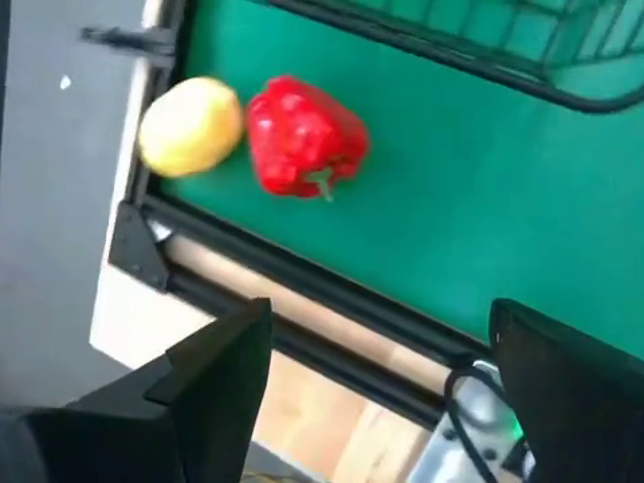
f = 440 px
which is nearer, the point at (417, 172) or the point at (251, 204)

the point at (417, 172)

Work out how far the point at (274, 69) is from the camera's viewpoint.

approximately 30.5 cm

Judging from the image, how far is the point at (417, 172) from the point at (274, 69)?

approximately 12.3 cm

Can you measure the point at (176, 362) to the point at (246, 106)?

approximately 27.6 cm

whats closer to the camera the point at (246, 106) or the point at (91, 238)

the point at (246, 106)

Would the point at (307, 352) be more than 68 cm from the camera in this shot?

no

